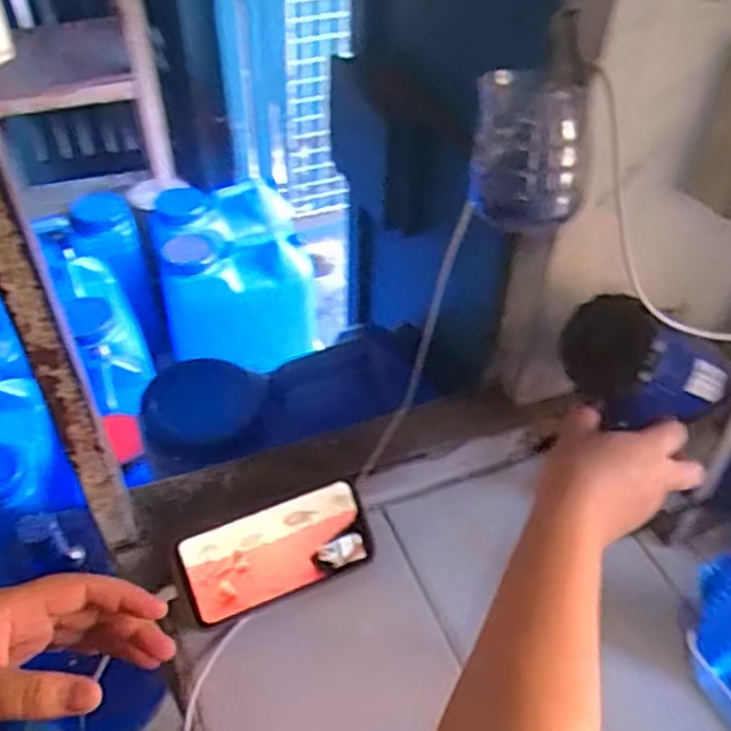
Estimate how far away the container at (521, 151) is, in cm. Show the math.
Edge pixels: (526, 69), (526, 232)
Actual size parallel to the image plane ≈ 10.9 cm
Size in pixels = 232 − 69 = 163 px
Focal length ≈ 750 px
Depth = focal length × actual size / size in pixels = 750 × 10.9 / 163 = 50.2 cm
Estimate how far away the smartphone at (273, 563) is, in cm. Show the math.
Edge pixels: (178, 589), (365, 517)
Actual size parallel to the image plane ≈ 16.7 cm
Size in pixels = √((365 − 178)² + (589 − 517)²) = 200 px
Depth = focal length × actual size / size in pixels = 750 × 16.7 / 200 = 62.6 cm
